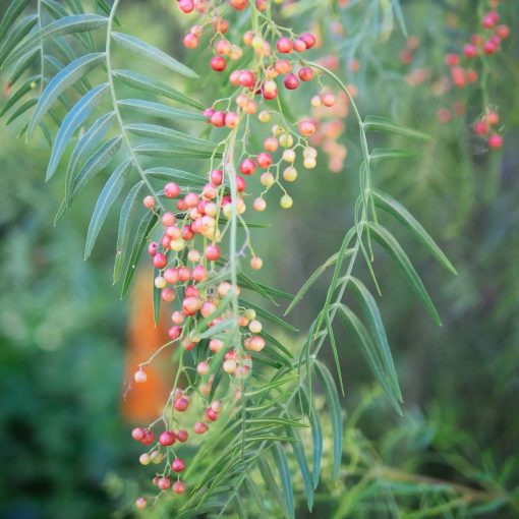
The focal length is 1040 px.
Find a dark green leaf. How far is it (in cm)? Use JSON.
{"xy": [106, 203], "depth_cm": 39.2}
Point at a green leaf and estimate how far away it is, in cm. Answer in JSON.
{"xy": [377, 332], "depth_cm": 39.3}
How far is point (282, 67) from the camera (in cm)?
37.6
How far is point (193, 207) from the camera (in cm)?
37.6
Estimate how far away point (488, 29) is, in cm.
56.3
